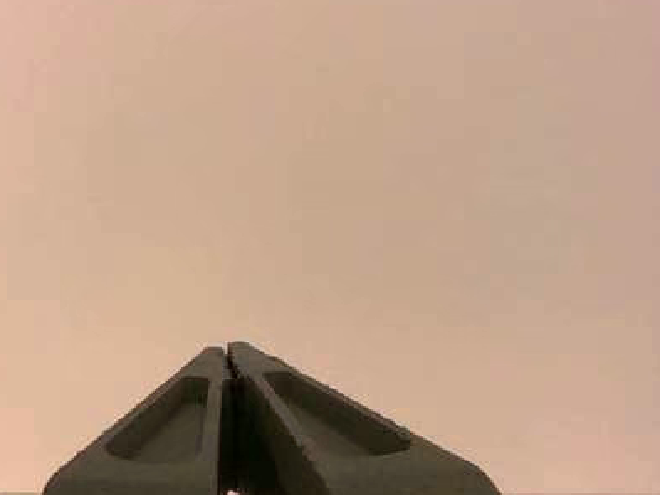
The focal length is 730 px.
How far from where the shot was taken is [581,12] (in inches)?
21.48

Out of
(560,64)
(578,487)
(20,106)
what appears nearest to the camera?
(20,106)

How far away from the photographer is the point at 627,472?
684mm

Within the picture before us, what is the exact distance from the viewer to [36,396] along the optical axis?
21.78 inches

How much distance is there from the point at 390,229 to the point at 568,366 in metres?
0.20

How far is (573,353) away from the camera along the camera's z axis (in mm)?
633

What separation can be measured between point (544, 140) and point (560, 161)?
21 millimetres

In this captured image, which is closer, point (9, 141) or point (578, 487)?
point (9, 141)

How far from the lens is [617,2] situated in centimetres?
54.9

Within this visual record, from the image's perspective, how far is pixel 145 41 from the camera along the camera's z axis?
48.9 cm

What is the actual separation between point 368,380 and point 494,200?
17.0 cm

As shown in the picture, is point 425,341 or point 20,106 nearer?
point 20,106

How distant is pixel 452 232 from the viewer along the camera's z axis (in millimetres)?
577

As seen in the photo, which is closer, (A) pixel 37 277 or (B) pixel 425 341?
(A) pixel 37 277

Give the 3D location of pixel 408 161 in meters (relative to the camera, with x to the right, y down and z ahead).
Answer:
(0.054, -0.062, 0.552)

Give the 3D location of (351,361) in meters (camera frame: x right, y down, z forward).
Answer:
(0.015, 0.091, 0.595)

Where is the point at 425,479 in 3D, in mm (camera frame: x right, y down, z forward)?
(10, 26, 85)

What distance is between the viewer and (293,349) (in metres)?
0.58

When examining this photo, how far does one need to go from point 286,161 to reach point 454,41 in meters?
0.14

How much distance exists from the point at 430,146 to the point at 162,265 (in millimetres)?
215

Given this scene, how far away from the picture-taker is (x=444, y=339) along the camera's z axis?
60.5 centimetres

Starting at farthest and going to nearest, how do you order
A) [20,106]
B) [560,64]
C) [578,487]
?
1. [578,487]
2. [560,64]
3. [20,106]

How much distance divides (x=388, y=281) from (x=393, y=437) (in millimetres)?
484
